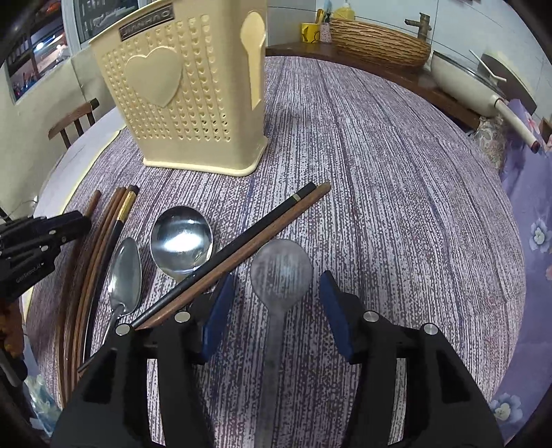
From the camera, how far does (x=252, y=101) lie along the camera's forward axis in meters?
0.14

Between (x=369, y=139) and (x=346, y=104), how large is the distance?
9.2 centimetres

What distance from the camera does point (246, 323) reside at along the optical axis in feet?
0.36

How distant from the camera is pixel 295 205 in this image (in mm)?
152

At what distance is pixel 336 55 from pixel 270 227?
2.215 feet

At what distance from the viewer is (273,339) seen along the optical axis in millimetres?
106

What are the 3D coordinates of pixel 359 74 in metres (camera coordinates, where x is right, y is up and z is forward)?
(0.188, 0.334, 0.369)

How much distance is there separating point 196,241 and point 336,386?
12.1cm

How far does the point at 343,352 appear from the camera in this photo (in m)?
0.07

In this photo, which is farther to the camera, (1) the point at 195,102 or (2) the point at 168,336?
(1) the point at 195,102

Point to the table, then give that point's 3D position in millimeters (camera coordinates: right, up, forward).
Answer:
[380, 172], at (97, 46, 179)

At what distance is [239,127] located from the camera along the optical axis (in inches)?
5.48

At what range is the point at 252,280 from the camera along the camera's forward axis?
12.6 cm

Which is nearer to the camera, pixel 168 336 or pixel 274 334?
pixel 168 336

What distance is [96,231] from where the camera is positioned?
0.14 metres

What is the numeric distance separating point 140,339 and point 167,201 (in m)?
0.12

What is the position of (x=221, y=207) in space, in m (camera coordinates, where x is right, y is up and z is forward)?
(-0.042, 0.012, 0.158)

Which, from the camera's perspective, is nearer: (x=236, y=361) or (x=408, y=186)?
(x=236, y=361)

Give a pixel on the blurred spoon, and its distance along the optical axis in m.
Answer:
(281,269), 0.130 m
